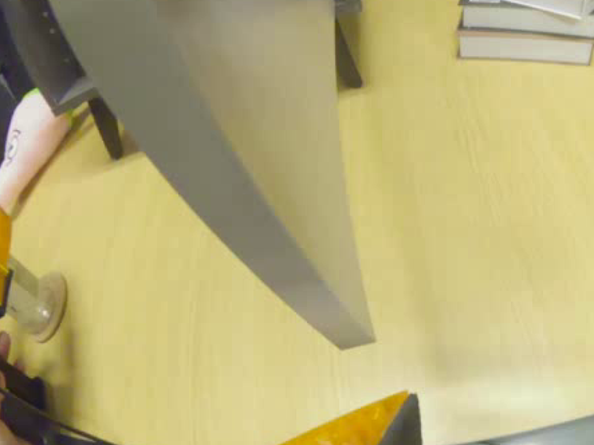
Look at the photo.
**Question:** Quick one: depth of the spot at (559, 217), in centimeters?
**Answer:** 28.7

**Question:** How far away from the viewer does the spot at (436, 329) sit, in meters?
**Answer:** 0.277

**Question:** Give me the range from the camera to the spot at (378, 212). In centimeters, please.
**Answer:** 35.6

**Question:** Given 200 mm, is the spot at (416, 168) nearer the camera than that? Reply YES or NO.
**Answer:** NO

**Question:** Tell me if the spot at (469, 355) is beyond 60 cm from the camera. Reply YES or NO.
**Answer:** NO

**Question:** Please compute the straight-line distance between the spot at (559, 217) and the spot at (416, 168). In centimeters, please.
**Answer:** 13.7

